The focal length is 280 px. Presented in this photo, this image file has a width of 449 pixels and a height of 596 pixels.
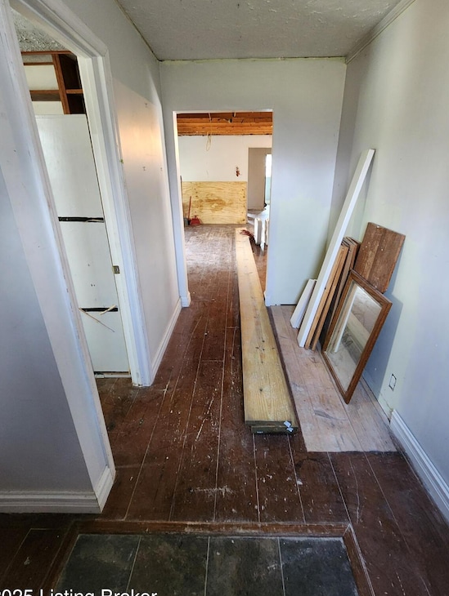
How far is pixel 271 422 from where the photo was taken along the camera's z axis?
180 centimetres

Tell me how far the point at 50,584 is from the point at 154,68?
330 cm

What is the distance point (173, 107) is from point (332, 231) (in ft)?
6.52

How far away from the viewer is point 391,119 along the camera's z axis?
1.67 m

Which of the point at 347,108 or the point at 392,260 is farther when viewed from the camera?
the point at 347,108

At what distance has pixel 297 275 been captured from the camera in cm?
317

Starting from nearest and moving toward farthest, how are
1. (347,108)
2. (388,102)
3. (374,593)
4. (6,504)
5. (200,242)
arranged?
(374,593)
(6,504)
(388,102)
(347,108)
(200,242)

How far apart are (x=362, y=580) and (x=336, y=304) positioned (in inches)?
66.4

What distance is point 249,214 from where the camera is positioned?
32.1 feet

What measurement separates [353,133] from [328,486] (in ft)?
8.46

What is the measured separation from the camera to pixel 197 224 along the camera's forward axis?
8348 mm

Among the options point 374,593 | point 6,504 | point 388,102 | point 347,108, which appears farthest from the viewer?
point 347,108

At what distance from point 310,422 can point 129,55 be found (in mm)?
2710

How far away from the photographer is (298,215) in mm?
2899

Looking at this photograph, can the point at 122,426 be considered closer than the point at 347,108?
Yes

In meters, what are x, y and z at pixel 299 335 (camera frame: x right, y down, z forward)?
(0.74, 0.35, 2.66)

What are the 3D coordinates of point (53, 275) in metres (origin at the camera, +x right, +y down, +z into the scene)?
(-0.62, -0.09, 1.03)

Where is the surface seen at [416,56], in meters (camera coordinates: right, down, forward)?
(1.07, -1.35, 1.40)

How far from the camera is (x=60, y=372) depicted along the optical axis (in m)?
1.11

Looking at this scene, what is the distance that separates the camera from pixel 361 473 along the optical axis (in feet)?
5.03

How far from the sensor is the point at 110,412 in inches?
79.5

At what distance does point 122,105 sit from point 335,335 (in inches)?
90.4

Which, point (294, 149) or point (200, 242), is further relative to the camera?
point (200, 242)
